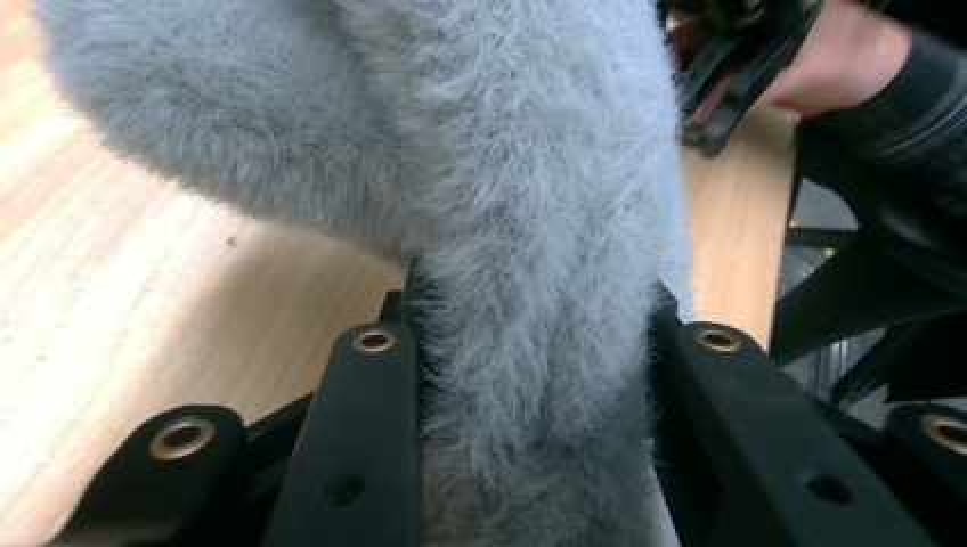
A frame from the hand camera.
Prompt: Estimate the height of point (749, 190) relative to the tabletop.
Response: About 0.0 cm.

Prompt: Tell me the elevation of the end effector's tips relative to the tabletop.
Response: About 8.6 cm.

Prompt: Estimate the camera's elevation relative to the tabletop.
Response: About 17.7 cm.

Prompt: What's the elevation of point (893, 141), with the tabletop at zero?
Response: About 5.8 cm.

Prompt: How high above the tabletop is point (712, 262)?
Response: About 0.0 cm.

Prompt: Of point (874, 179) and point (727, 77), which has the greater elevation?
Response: Point (727, 77).

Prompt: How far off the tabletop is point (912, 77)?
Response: About 8.4 cm.

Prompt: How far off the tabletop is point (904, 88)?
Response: About 8.0 cm.

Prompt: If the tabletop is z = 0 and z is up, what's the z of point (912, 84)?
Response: About 8.2 cm.

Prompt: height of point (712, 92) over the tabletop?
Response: About 5.9 cm.

